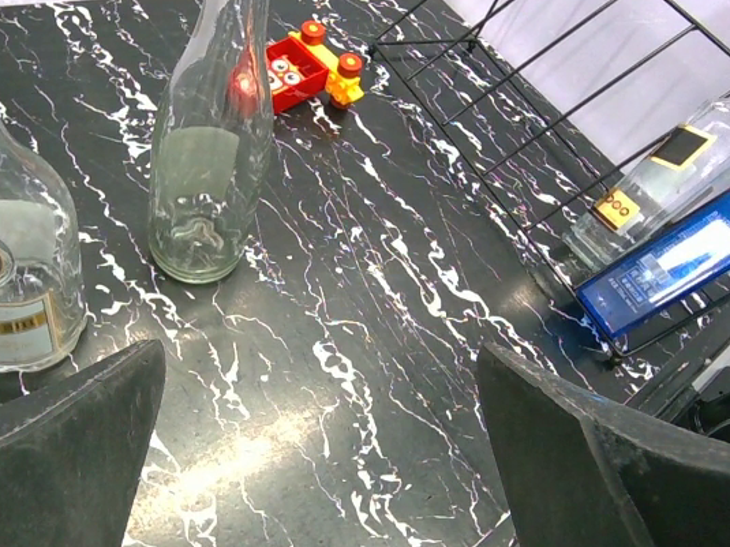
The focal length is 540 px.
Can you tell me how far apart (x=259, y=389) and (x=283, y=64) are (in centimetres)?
38.3

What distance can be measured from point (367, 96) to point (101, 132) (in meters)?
0.33

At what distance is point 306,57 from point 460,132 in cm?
22.3

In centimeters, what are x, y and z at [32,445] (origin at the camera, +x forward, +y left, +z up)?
(7.8, 5.2, -2.7)

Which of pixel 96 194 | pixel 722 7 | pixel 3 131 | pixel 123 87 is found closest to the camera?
pixel 3 131

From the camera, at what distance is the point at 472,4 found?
0.92 metres

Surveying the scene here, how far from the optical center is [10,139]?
251mm

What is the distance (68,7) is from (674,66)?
2.451ft

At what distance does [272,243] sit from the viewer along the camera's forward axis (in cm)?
50.3

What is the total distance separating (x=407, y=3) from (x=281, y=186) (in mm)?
492

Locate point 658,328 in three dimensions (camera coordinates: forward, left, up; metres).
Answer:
(0.631, -0.335, -0.063)

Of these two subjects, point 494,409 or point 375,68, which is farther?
point 375,68

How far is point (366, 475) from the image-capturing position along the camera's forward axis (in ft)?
1.34

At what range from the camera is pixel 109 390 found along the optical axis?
107 mm

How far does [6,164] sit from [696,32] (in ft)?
2.52

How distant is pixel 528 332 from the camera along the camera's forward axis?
1.820 feet

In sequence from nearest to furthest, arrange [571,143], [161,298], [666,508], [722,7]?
[666,508]
[161,298]
[722,7]
[571,143]

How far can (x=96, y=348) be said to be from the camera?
15.32 inches

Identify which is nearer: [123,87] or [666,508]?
[666,508]

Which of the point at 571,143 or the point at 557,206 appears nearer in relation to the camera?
the point at 557,206

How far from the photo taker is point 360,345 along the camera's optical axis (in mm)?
474

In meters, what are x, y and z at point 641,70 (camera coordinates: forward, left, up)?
(0.750, -0.373, 0.274)

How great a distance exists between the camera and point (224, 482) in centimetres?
36.9
